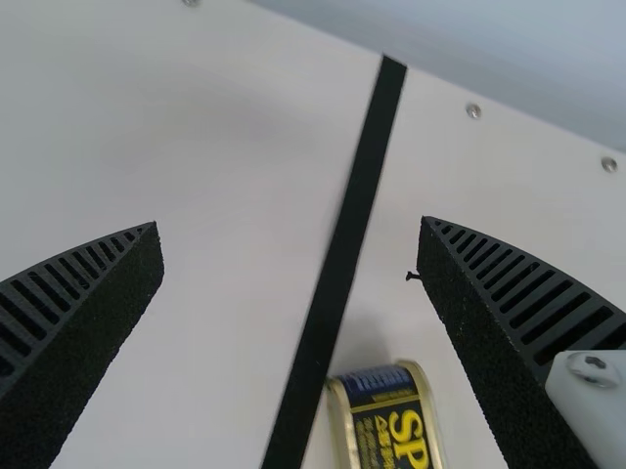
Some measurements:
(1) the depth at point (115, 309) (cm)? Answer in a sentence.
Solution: In camera coordinates, point (115, 309) has a depth of 9.4 centimetres.
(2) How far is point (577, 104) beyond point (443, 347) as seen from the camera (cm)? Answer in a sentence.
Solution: From the viewpoint, point (577, 104) is farther than point (443, 347) by approximately 9.1 centimetres.
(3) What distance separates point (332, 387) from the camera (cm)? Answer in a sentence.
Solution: The depth at point (332, 387) is 22.5 centimetres.
